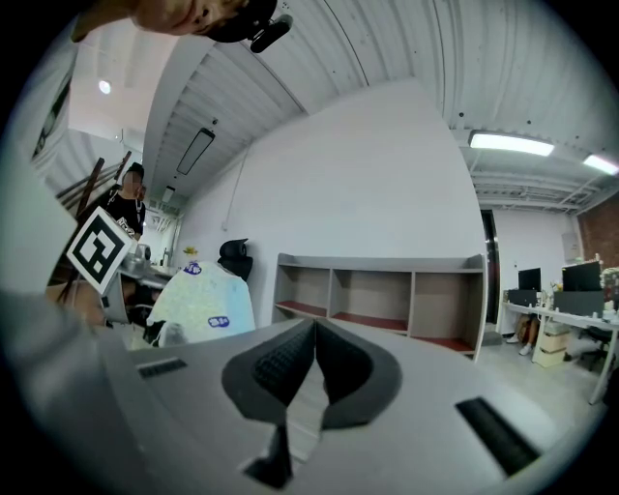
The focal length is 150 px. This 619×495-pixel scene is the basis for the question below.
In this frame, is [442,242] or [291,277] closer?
[442,242]

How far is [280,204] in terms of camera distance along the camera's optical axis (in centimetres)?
102.1

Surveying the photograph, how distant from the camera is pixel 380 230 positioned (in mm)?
630

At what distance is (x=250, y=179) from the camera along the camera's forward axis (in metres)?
1.362

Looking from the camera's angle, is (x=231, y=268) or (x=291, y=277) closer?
(x=291, y=277)

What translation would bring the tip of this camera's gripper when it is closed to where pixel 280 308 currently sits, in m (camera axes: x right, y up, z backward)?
(-0.161, -0.283, -0.630)

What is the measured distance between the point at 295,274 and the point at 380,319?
49.7 centimetres

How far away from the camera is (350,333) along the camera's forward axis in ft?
0.260

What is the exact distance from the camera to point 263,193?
3.818 ft

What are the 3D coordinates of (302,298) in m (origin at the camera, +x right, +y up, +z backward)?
(-0.050, -0.285, -0.769)

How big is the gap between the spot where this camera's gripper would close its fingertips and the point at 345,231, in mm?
649

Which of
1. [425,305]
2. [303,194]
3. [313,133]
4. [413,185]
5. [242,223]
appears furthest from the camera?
[242,223]

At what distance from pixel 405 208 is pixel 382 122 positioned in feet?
2.116

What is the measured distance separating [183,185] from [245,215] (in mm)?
2952

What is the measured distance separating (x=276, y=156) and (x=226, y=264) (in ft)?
3.434

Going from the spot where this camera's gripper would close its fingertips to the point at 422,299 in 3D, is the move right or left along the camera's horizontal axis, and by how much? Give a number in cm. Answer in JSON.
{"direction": "right", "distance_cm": 45.1}

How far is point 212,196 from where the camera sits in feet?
6.340

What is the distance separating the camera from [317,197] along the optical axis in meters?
0.854

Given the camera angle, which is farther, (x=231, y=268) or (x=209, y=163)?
(x=209, y=163)

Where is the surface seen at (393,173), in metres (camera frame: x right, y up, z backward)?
(0.414, 0.369, -0.641)

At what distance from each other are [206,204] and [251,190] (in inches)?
52.86

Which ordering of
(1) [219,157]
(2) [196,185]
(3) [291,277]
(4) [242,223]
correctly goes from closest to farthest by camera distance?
(3) [291,277] < (4) [242,223] < (1) [219,157] < (2) [196,185]

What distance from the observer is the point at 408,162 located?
604 millimetres

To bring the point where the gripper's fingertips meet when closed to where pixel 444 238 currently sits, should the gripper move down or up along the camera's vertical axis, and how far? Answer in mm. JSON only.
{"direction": "up", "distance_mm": 85}

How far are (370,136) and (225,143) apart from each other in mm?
2000

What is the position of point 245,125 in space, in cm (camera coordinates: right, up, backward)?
(-81.9, 149.8, -140.8)

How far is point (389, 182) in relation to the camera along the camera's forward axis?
0.644 meters
